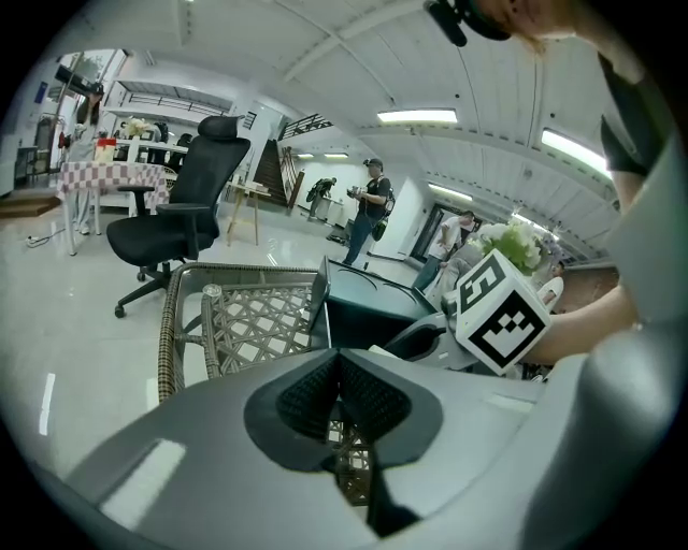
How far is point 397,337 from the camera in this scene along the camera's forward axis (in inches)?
8.96

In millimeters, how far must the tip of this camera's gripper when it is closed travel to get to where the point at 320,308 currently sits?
111

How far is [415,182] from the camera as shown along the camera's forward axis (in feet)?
12.712

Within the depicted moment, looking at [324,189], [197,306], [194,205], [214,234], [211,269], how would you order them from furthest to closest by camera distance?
1. [324,189]
2. [214,234]
3. [194,205]
4. [211,269]
5. [197,306]

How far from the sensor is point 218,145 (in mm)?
657

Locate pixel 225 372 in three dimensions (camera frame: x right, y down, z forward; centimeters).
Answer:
(-12.4, 11.0, 13.9)

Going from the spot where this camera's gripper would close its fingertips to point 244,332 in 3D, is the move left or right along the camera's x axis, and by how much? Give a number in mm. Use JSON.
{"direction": "left", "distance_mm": 138}

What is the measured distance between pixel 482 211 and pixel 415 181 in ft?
6.812

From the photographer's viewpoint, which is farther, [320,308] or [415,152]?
[415,152]

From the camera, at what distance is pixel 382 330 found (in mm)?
253

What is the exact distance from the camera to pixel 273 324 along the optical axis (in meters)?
0.234

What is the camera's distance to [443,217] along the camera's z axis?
179.06 inches

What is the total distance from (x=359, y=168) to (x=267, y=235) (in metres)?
3.424

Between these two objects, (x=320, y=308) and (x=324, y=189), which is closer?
(x=320, y=308)

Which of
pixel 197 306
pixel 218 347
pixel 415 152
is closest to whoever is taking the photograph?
pixel 218 347

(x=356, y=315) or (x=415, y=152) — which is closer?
(x=356, y=315)

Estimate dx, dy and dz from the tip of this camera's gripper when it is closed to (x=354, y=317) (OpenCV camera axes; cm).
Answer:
(1.5, 1.5, 12.6)

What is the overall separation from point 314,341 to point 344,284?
0.105m

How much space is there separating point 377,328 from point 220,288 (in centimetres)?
27.2

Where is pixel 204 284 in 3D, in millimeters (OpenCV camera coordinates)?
(-229, 21, 231)

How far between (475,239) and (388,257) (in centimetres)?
478.4

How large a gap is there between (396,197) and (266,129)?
4120 millimetres

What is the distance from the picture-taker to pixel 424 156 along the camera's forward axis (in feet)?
10.178

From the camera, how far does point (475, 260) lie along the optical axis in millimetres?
1589

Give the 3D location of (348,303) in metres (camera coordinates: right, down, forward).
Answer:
(0.014, 0.045, 0.227)

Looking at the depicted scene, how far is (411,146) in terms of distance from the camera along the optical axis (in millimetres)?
2939

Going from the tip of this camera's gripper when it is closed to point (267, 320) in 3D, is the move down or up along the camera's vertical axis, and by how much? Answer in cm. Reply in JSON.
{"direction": "down", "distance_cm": 2.3}
